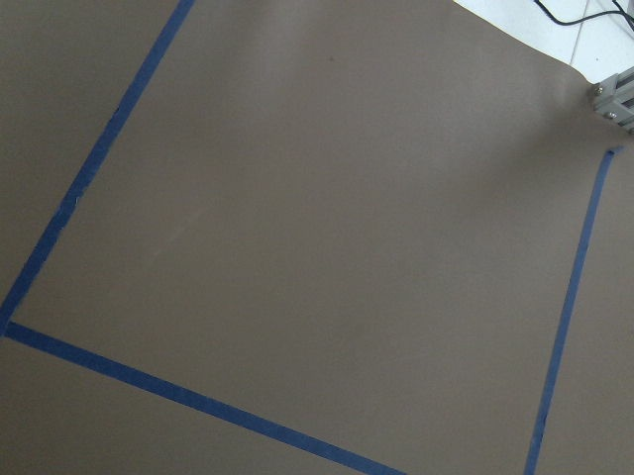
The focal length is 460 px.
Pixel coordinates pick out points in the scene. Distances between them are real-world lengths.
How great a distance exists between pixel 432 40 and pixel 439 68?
28 millimetres

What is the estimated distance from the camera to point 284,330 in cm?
33.5

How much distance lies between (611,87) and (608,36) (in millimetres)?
265

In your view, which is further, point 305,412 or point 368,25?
point 368,25

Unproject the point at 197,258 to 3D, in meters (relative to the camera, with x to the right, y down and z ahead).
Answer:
(-0.085, 0.013, 0.327)

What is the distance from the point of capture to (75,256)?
1.005 feet

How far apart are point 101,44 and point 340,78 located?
0.182 metres

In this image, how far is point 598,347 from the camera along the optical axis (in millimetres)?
406

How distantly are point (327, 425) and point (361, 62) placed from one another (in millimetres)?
290

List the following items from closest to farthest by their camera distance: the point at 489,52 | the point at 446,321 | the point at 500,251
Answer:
the point at 446,321 → the point at 500,251 → the point at 489,52

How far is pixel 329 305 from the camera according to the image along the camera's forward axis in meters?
0.347

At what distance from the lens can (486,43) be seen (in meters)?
0.429

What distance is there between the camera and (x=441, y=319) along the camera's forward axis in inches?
14.54

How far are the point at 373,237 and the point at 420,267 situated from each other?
1.80 inches

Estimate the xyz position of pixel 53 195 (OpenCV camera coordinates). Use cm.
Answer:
(-17.7, -3.0, 30.9)

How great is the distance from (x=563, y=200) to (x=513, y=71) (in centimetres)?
12.9

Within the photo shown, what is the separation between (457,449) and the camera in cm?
35.4

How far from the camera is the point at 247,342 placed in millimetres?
326

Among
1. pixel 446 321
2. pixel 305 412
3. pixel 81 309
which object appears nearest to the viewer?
pixel 81 309

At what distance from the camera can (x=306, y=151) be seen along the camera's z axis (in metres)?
0.362

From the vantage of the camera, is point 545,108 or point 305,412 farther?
point 545,108

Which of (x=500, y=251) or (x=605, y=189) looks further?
(x=605, y=189)

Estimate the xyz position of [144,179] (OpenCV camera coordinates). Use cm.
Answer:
(-12.3, -4.3, 32.6)
